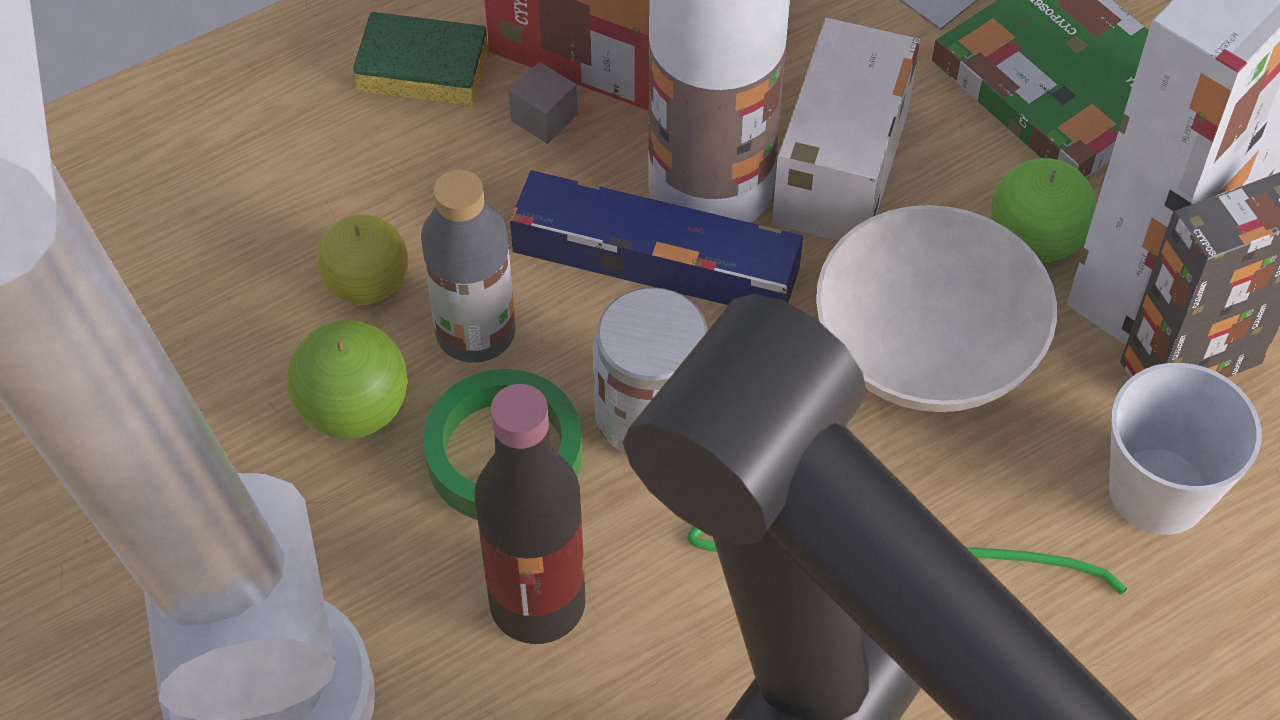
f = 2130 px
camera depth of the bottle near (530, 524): 3.9 feet
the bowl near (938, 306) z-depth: 4.7 feet
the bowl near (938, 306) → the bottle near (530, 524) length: 1.3 feet
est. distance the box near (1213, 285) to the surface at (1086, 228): 0.5 feet
